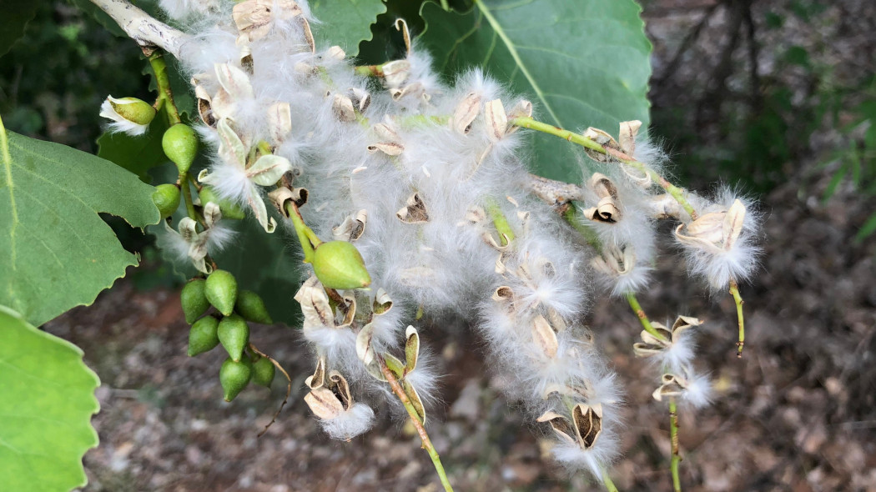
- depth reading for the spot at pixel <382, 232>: 6.7 inches.
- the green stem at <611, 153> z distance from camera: 5.7 inches.
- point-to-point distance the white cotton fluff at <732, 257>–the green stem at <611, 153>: 1.1 inches.
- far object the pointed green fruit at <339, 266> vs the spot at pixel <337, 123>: The spot at pixel <337, 123>.
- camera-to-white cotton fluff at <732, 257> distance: 5.8 inches.
